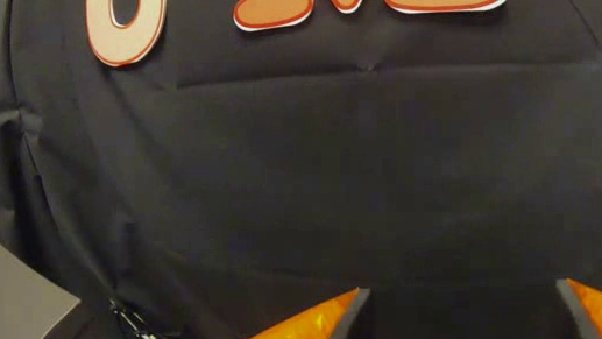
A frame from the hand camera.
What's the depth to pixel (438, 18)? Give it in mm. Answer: 408
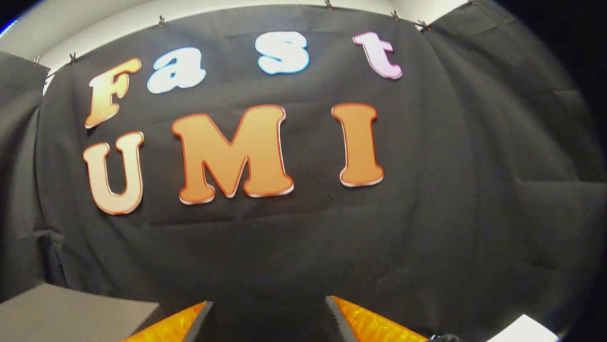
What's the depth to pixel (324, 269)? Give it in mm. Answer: 737
